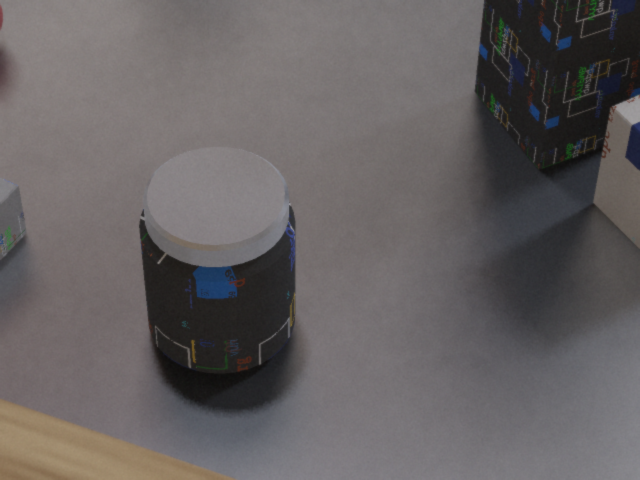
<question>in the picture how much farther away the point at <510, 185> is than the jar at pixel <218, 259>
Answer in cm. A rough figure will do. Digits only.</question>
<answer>16</answer>
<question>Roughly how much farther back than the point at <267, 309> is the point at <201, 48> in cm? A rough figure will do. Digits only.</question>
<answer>20</answer>
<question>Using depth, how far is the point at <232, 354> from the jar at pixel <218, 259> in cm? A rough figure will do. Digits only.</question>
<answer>7</answer>
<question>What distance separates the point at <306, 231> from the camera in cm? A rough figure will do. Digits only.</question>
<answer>91</answer>
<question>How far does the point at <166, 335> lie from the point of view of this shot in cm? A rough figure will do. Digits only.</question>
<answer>83</answer>
